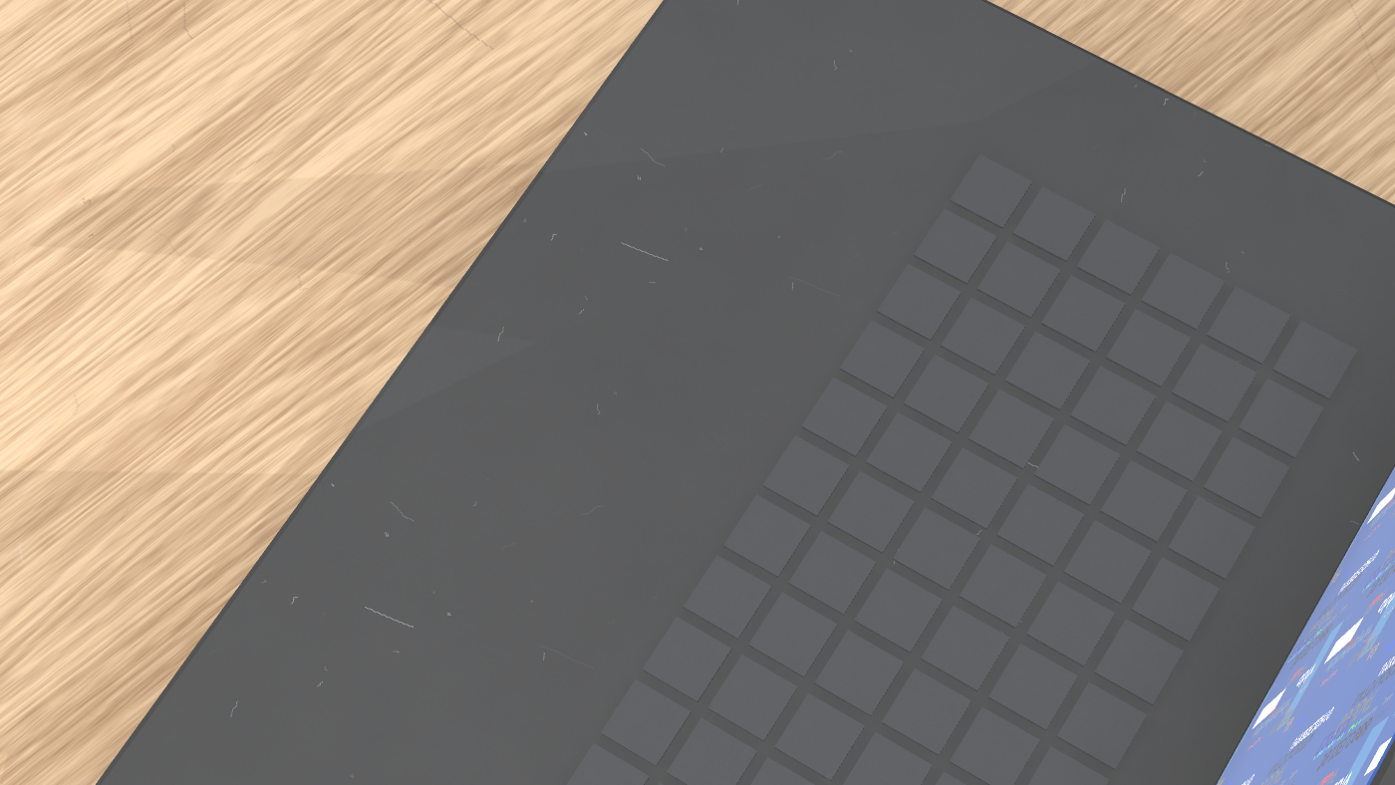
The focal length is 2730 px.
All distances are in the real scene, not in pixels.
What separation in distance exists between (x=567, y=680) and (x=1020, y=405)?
0.135 m

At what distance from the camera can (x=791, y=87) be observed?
0.737 meters

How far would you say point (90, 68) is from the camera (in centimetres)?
76.0

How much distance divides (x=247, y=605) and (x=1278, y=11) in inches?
12.79

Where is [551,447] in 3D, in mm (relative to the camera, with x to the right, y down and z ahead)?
(-37, 14, 697)

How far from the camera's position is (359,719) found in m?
0.669

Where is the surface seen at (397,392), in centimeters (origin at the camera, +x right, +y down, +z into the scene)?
(-7.8, 0.0, 70.4)

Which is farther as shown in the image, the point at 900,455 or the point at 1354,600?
the point at 900,455

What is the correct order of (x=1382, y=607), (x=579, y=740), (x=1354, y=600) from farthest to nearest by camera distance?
(x=579, y=740)
(x=1354, y=600)
(x=1382, y=607)

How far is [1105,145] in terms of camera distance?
0.727 metres

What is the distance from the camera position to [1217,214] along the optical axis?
718 mm

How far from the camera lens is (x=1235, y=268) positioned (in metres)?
0.711

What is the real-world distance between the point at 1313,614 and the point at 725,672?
0.470ft

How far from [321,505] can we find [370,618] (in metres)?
0.033

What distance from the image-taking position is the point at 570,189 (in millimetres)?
727

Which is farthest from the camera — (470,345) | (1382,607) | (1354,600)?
(470,345)

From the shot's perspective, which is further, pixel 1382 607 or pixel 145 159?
pixel 145 159

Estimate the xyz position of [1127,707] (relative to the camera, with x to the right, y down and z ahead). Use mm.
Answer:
(105, 77, 663)

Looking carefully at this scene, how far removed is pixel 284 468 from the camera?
71.0 cm

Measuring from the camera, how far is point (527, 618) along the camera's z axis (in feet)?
2.225

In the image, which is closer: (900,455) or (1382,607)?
(1382,607)

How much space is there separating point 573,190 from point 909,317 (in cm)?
9.6

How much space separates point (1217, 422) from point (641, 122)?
173mm
